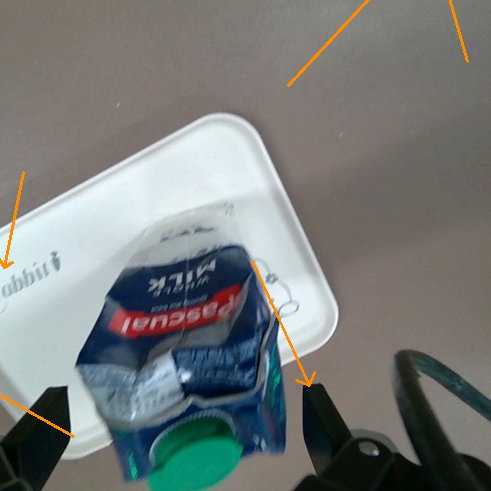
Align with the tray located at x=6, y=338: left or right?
The answer is left.
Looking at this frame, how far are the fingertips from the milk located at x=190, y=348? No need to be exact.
Looks like 4 cm.
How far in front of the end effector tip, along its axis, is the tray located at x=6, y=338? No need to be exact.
18 cm along the approach axis.
